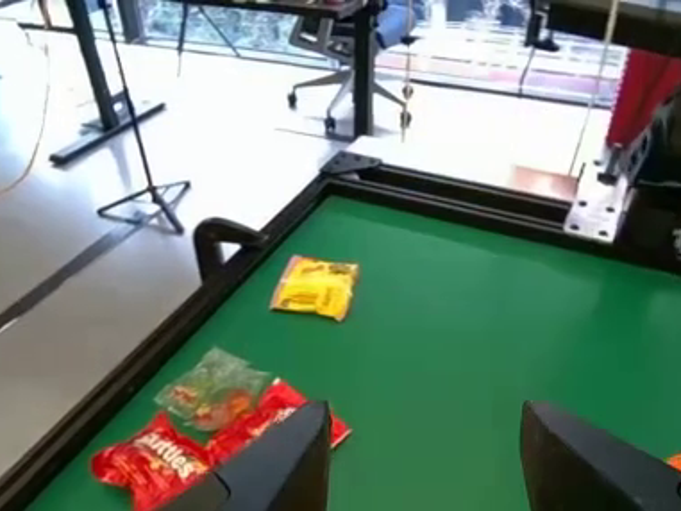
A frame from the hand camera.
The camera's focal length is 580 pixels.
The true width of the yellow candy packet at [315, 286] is 0.07 m.
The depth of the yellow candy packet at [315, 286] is 0.56 m.
